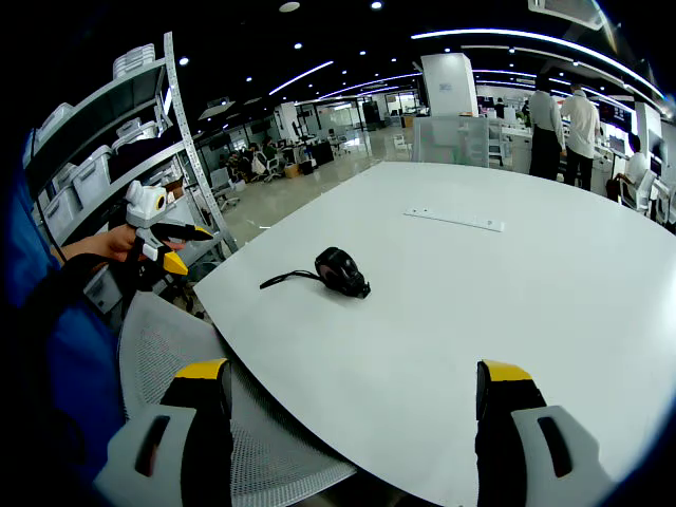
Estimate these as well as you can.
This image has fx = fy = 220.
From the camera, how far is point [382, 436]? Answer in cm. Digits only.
21.2
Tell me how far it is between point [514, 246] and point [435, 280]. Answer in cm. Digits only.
23.3
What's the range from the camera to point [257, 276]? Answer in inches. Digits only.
22.0
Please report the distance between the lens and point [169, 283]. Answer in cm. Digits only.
87.8
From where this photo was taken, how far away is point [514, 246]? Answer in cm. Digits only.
41.8
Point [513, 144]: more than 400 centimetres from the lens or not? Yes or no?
No.
